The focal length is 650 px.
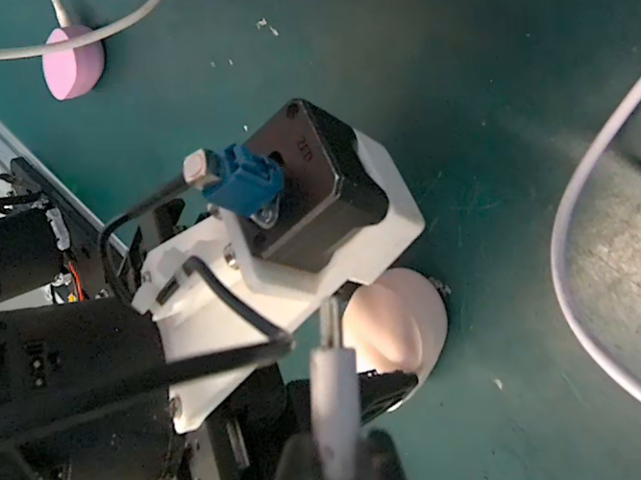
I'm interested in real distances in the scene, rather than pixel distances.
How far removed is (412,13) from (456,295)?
11.1 centimetres

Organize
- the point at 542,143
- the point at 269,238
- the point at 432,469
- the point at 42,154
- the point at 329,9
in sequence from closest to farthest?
the point at 269,238 < the point at 542,143 < the point at 329,9 < the point at 432,469 < the point at 42,154

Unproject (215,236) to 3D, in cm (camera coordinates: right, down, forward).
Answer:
(-3.3, -0.3, 21.1)

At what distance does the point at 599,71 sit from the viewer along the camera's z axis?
0.208 metres

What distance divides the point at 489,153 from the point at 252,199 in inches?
3.88

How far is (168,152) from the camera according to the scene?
1.388 ft

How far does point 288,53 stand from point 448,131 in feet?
0.322

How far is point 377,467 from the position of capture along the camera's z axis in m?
0.092

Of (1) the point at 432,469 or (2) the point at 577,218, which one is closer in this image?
(2) the point at 577,218

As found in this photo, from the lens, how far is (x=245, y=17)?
0.329 meters

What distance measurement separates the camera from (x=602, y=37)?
0.203 m

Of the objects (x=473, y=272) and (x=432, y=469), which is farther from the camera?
(x=432, y=469)

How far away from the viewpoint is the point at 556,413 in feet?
0.863

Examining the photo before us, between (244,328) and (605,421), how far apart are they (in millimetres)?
137

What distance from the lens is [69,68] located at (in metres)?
0.451

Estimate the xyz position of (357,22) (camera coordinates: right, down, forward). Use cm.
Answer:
(1.7, -9.1, 27.5)

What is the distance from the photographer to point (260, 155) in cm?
20.9

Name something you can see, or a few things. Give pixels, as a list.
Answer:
- white cable plug [330,380]
